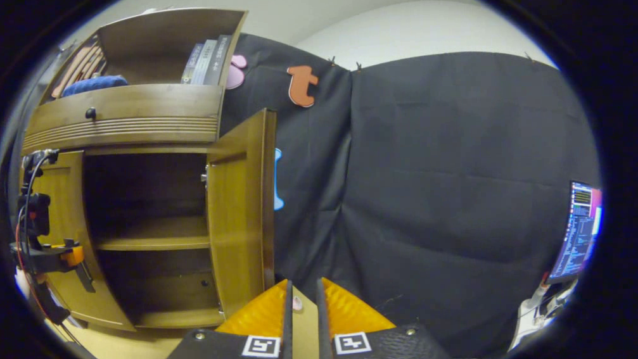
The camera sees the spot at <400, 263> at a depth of 77.1 cm.
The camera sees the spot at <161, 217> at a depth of 50.1 cm.
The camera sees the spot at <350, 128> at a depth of 108.1 cm.
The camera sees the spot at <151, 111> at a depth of 27.0 cm.
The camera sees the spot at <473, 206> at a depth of 58.8 cm.
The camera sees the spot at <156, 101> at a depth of 27.5 cm.
